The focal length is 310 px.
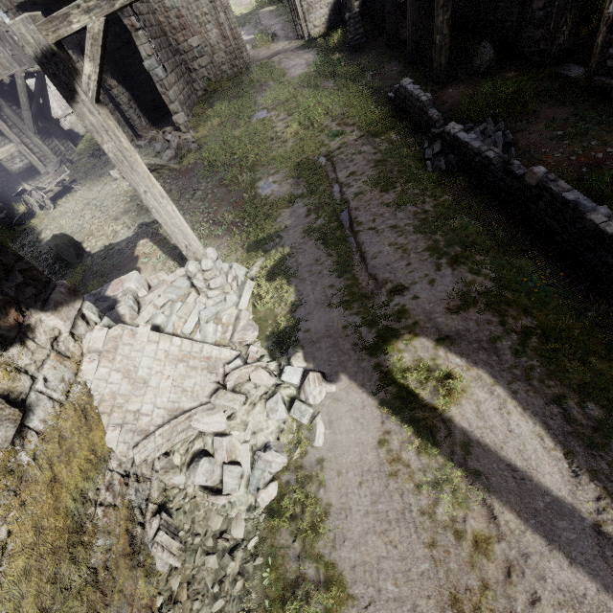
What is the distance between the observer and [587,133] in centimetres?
629

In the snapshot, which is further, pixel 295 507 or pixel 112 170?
pixel 112 170

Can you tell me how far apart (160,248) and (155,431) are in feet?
20.9

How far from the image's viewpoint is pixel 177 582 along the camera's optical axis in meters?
3.88

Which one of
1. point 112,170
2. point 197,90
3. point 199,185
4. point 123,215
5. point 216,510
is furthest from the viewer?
point 197,90

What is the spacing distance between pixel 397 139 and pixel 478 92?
2314 mm

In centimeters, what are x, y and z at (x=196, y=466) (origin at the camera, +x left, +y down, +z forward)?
(154, 225, 430)

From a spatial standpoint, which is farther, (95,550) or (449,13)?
(449,13)

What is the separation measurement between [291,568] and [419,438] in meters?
2.11

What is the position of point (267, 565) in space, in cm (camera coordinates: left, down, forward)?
(46, 309, 366)

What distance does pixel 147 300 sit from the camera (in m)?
6.61

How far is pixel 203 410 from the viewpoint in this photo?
4754 mm

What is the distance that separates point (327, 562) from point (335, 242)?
5.34 meters

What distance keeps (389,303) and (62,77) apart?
5.42m

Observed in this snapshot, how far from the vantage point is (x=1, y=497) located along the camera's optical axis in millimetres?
2777

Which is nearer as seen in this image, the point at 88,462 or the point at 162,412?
the point at 88,462

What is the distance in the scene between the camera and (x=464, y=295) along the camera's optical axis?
15.8ft

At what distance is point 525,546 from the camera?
9.80ft

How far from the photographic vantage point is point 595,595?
2.68m

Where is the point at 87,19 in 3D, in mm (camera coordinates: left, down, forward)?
(2485, -3258, 3480)

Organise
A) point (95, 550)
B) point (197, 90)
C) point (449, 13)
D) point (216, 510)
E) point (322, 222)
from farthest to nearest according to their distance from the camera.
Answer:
1. point (197, 90)
2. point (449, 13)
3. point (322, 222)
4. point (216, 510)
5. point (95, 550)

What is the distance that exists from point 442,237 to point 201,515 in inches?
236

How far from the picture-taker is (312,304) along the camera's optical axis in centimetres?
574
